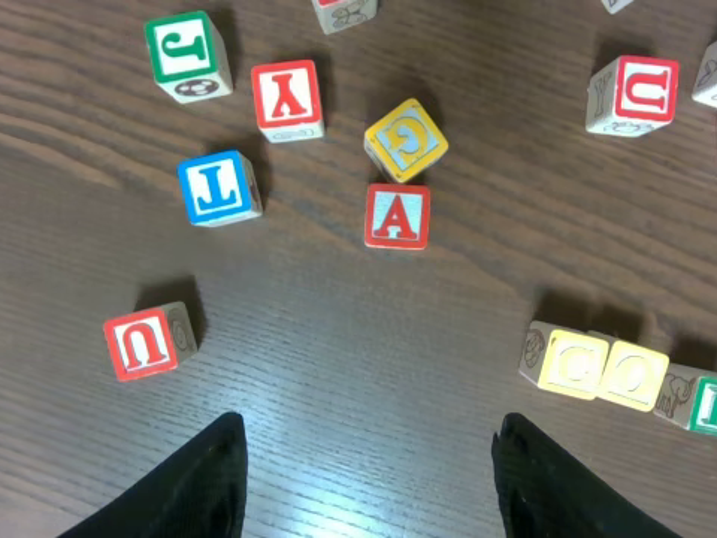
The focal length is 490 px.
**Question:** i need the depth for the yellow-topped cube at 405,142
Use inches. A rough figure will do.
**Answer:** About 9 inches.

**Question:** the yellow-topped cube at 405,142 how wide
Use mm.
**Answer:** About 32 millimetres.

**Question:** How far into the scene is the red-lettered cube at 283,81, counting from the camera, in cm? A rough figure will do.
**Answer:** 23 centimetres or so.

